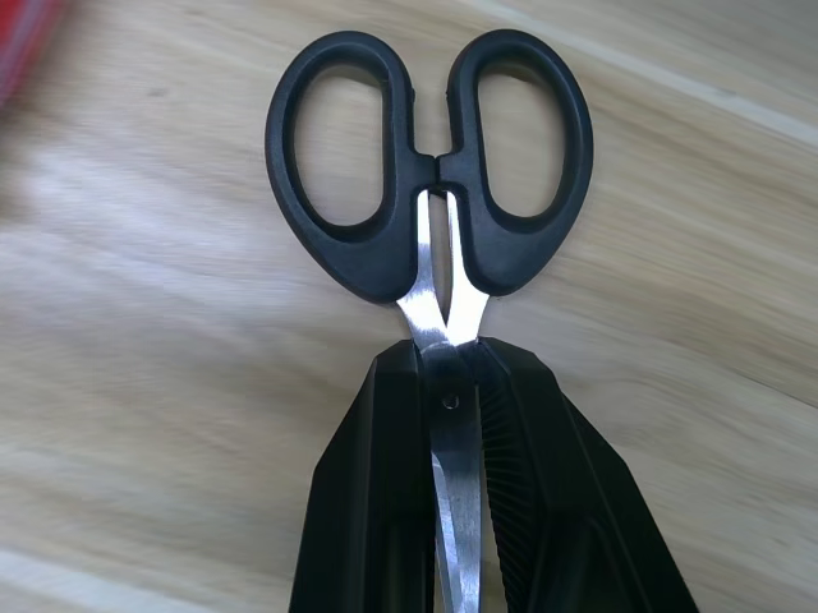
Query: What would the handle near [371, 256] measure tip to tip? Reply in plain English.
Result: It's 2.2in long.
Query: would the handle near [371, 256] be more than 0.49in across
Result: Yes.
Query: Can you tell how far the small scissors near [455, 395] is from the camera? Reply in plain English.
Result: Its depth is about 3.8in.
